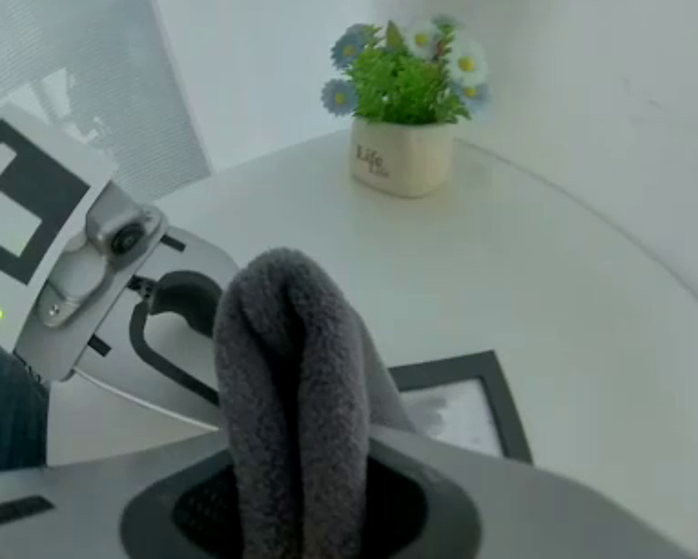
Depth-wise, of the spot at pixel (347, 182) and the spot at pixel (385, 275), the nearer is the spot at pixel (385, 275).
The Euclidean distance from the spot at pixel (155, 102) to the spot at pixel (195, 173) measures 421 millimetres.
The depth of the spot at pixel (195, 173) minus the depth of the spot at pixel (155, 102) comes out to 331 millimetres.
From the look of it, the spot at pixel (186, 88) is 982 millimetres from the camera.
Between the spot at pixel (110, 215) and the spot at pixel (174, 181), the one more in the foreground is the spot at pixel (110, 215).
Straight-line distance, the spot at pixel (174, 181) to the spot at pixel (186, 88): 488 millimetres.
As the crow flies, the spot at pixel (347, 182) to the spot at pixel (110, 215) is 281 millimetres.
